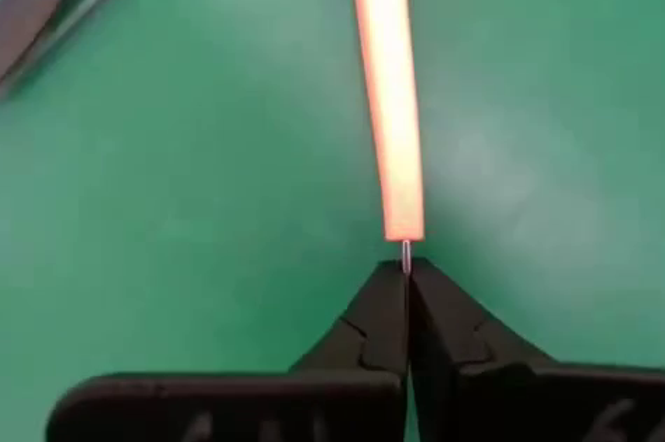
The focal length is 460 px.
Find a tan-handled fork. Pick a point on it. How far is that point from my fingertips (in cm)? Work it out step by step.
Where the fingertips would meet: pixel (396, 283), depth ~ 10.9 cm
Tan-handled fork: pixel (388, 91), depth ~ 10.2 cm
Forward = object depth - fingertip depth = 10.2 - 10.9 = -0.7 cm
Right of the fingertips ~ -0.2 cm
Down from the fingertips ~ -4.4 cm
Total distance = sqrt(forward**2 + right**2 + down**2) = sqrt((-0.7)**2 + (-0.2)**2 + (-4.4)**2) = 4.5 cm
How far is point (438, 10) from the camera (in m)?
0.111
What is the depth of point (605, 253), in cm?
10.4
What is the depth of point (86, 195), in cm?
12.3
